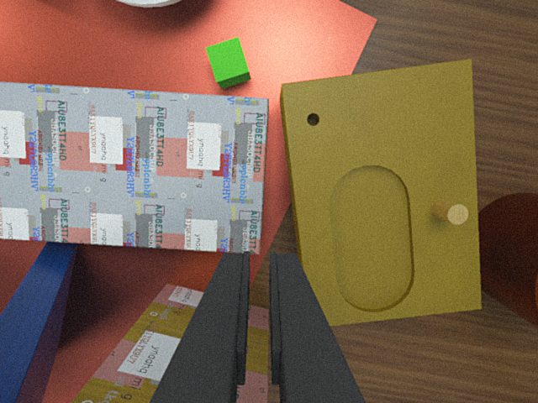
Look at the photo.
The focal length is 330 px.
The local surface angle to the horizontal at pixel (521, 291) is 89 degrees.
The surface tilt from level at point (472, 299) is 0 degrees.
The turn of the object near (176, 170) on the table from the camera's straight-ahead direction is 89 degrees.
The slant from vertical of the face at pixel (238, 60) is 90 degrees.
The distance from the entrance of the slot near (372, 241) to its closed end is 0.004 m.
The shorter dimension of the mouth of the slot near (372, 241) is 0.047 m.
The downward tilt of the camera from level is 82 degrees.
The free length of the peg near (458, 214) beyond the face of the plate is 0.019 m.
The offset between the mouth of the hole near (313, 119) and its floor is 0.014 m.
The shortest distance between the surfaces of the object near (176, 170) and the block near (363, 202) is 0.008 m.
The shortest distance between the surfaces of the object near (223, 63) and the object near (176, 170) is 0.010 m.
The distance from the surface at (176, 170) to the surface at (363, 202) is 0.117 m.
